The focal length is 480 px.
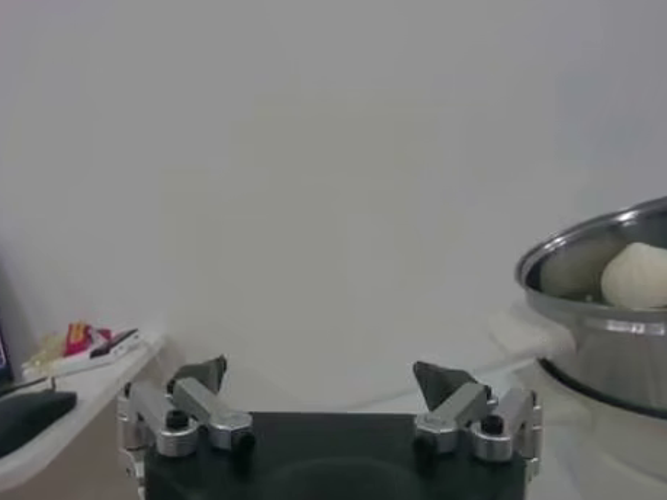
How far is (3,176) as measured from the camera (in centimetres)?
70.4

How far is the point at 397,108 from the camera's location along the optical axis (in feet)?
2.216

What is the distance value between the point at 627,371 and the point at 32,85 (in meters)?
0.805

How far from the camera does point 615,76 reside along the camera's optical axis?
65.3 centimetres

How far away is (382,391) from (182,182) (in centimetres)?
44.0

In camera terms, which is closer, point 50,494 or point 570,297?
point 570,297

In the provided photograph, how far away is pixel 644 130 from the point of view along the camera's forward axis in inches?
25.78

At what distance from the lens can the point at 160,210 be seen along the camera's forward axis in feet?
2.318

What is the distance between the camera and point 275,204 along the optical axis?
27.62 inches

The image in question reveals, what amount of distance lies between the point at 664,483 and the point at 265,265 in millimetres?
519

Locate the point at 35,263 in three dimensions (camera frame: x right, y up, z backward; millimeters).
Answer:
(-473, -22, -725)

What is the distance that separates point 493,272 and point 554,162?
17.3 cm

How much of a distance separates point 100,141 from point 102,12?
0.184 meters

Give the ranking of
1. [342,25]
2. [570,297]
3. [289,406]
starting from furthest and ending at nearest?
[289,406] > [342,25] > [570,297]

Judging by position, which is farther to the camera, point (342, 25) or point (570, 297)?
point (342, 25)

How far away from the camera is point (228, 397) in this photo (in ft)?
2.468

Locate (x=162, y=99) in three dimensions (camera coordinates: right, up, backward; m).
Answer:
(-0.251, 0.220, -0.682)

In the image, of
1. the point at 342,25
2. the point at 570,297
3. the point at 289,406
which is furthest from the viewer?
the point at 289,406

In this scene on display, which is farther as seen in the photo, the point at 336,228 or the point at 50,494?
the point at 50,494

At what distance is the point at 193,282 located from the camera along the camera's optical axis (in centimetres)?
72.4

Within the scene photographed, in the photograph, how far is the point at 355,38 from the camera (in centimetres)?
66.3

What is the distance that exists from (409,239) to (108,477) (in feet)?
2.097

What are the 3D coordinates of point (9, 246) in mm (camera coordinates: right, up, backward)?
(-514, 6, -722)
